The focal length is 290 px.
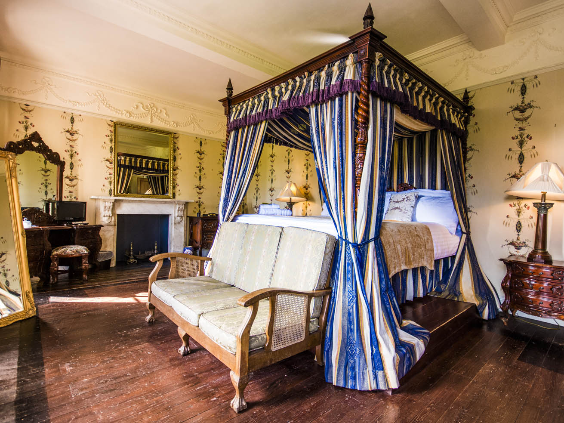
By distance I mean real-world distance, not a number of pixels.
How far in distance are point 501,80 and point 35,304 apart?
572cm

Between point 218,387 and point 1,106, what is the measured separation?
17.1ft

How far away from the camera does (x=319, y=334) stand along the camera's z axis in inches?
77.6

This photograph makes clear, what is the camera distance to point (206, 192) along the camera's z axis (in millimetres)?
6585

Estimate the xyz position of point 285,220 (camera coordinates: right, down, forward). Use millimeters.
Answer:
(36, 89, 3051)

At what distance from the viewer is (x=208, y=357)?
7.28 ft

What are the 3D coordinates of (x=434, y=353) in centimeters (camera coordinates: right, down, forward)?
(123, 114, 231)

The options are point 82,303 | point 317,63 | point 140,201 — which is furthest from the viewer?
point 140,201

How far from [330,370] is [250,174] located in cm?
204

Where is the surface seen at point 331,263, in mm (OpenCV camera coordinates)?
(356, 371, 2065)

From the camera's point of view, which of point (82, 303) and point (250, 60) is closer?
point (82, 303)

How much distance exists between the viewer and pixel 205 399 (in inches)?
67.8

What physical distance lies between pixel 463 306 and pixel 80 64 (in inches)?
234

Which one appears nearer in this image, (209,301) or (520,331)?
(209,301)

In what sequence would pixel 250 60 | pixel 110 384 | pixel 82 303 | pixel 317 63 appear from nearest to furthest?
pixel 110 384 → pixel 317 63 → pixel 82 303 → pixel 250 60

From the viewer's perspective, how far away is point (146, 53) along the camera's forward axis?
4.04m

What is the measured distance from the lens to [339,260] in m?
2.04

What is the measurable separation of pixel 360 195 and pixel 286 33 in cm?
281

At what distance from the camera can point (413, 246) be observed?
8.64ft

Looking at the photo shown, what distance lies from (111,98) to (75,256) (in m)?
2.73

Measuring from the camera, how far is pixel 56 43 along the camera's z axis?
3.92 meters

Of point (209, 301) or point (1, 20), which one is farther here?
point (1, 20)

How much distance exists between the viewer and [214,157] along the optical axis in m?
6.64
